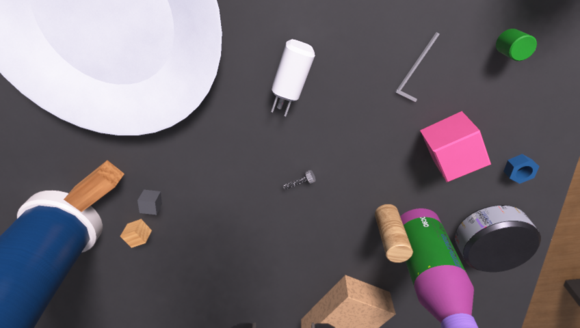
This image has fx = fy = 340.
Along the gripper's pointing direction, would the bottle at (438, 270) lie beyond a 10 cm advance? Yes.
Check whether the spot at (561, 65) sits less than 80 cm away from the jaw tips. Yes.
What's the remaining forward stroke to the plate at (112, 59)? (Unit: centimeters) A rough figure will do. Around 25 cm.
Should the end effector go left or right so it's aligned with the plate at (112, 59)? Left.
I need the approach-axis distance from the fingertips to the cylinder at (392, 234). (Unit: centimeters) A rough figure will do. Around 20 cm.
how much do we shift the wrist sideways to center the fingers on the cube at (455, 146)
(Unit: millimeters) 154 mm to the right.
